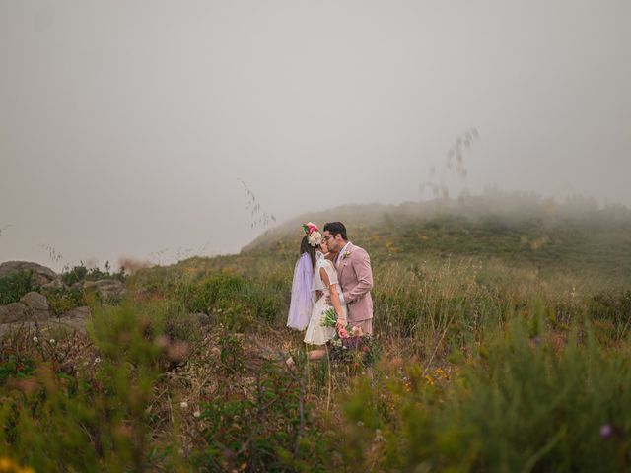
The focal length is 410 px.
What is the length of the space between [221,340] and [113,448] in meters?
1.02

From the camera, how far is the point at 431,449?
988 millimetres

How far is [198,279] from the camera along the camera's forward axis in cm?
1034

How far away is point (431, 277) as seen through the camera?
25.7 feet

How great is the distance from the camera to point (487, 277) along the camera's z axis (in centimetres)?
1044

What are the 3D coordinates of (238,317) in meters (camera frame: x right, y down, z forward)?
(-1.10, 1.15, 5.79)

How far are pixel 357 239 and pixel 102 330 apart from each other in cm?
2590

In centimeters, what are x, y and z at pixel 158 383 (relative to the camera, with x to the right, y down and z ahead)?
(-143, 134, 371)

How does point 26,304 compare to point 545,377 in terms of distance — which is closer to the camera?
point 545,377

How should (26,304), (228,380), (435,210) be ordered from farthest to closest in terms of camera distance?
(435,210), (26,304), (228,380)

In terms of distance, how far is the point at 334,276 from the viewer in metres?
5.04

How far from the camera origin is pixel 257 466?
1997 mm

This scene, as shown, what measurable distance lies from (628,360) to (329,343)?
11.3 ft

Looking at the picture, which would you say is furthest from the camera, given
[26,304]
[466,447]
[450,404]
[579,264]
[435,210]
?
[435,210]

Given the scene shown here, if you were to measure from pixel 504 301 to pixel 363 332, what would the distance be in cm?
351

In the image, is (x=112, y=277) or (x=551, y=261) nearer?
(x=112, y=277)

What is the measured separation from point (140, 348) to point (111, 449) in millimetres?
1979

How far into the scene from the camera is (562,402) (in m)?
1.38

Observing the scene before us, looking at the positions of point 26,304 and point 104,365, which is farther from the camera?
point 26,304

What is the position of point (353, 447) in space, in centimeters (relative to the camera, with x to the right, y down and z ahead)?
(10, 58, 111)

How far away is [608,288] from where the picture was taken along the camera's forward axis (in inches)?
383

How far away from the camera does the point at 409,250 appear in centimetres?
2500

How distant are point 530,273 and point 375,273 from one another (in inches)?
283
